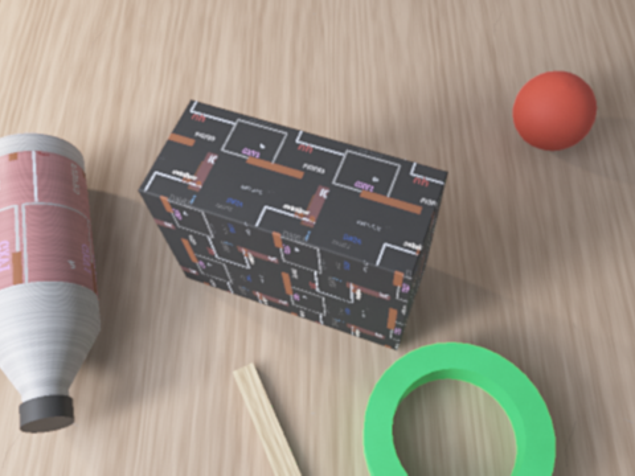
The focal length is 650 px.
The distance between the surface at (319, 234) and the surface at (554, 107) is 0.213 metres.
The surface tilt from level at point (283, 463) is 0°.
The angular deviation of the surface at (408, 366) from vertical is 90°.
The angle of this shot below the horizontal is 63°.
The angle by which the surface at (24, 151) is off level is 14°.
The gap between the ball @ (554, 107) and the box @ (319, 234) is 0.115 metres.
